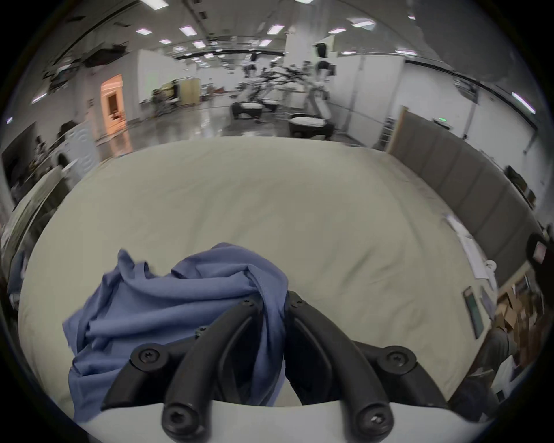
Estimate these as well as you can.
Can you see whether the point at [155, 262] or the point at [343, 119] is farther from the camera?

point at [343, 119]

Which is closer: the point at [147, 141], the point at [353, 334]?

point at [353, 334]

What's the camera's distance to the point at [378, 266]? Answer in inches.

11.2

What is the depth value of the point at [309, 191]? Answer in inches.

17.4

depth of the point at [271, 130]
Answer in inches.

101.6

